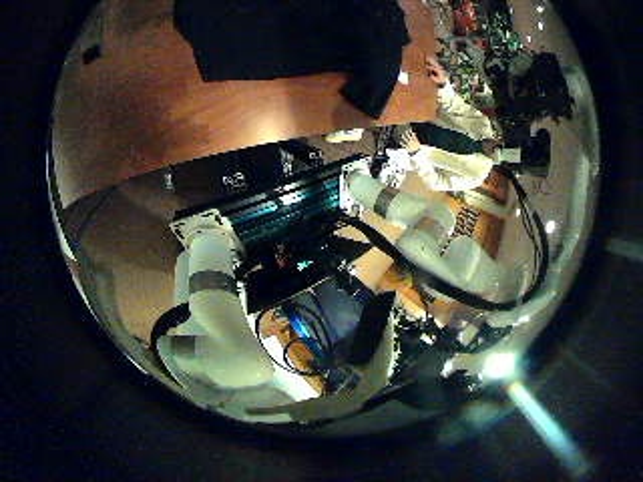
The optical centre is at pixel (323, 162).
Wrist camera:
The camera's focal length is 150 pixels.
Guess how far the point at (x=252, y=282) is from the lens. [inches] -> 13.3 inches
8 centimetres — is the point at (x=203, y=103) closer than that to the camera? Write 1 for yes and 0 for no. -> 0
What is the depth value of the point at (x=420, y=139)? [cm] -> 103.6 centimetres
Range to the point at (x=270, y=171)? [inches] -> 27.5 inches
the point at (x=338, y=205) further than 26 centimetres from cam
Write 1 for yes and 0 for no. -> 1
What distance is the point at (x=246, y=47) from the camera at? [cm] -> 18.0 centimetres
